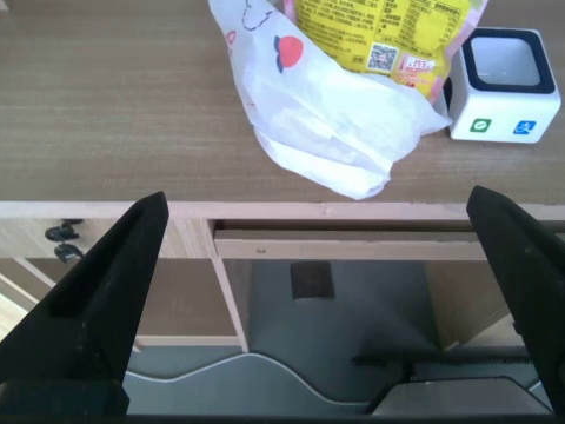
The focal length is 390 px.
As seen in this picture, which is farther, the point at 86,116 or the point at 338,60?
the point at 86,116

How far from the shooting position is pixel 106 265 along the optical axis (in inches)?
3.75

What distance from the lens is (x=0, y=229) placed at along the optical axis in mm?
402

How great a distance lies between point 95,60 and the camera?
1.503ft

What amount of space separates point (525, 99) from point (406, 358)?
726 mm

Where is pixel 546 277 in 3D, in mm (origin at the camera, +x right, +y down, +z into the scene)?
(62, 15, 89)

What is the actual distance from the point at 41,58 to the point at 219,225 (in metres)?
0.297

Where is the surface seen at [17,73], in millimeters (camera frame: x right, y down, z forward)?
(-308, -160, 440)

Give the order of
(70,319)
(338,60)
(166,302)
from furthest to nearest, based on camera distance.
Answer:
(166,302), (338,60), (70,319)

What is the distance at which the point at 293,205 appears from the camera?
352 millimetres

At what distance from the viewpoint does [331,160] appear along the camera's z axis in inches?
12.44

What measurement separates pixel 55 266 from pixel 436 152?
1.779 feet

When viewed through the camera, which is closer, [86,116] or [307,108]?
[307,108]

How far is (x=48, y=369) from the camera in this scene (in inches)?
2.67

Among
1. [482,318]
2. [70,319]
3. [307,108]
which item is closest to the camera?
[70,319]

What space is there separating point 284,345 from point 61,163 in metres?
0.714

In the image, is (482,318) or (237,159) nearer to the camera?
(237,159)

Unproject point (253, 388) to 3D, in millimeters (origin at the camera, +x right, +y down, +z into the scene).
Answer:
(-67, 408, 880)

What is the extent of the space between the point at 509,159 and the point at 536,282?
1.169 ft

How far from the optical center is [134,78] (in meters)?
0.441

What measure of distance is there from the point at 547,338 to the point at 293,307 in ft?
3.037

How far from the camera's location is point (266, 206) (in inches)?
13.88

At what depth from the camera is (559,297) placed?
8.5cm
